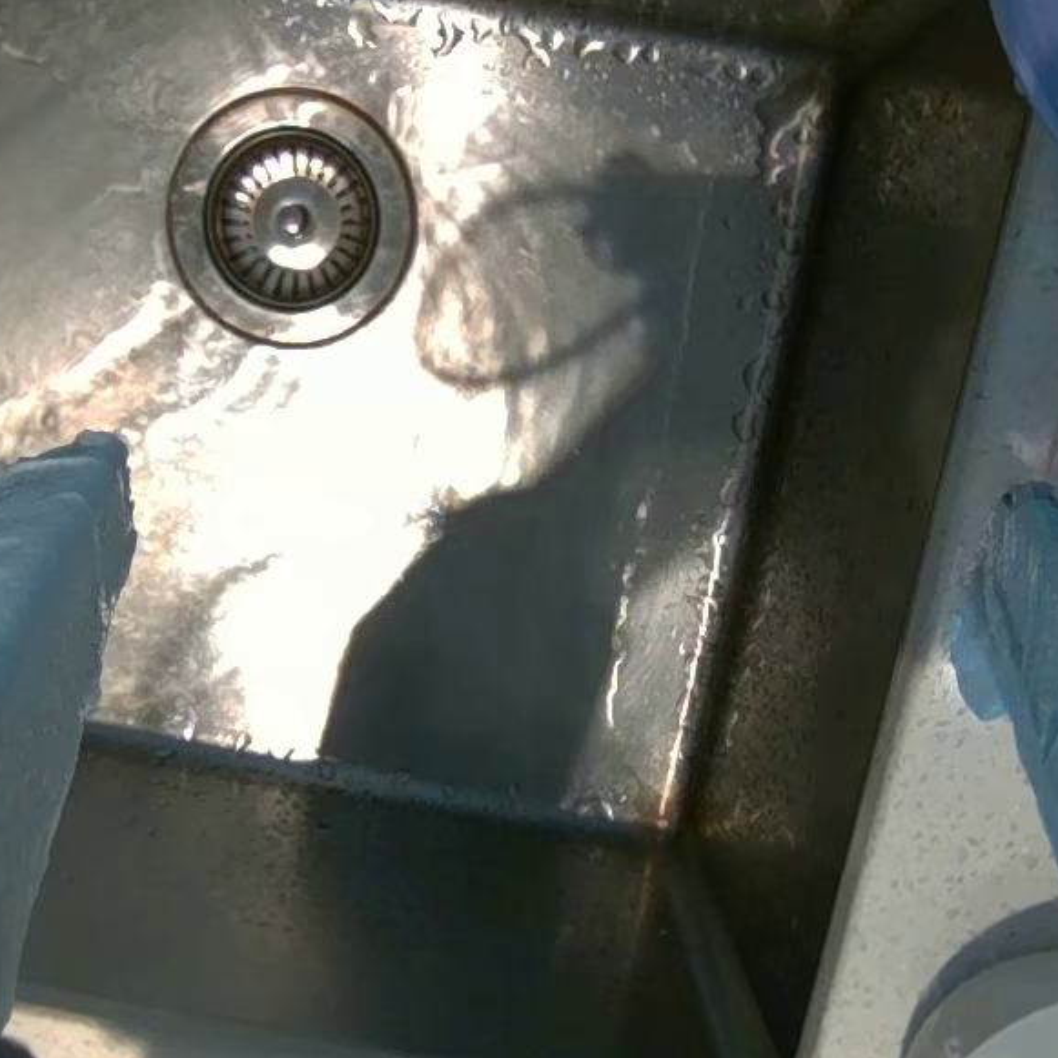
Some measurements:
Would you mind estimating how wide the drain strainer located at <288, 179> is? In mm, please. Just the number. -> 116
Can you tell how far the drain strainer located at <288, 179> is from the camera? In mm, please. Just the number. -> 556
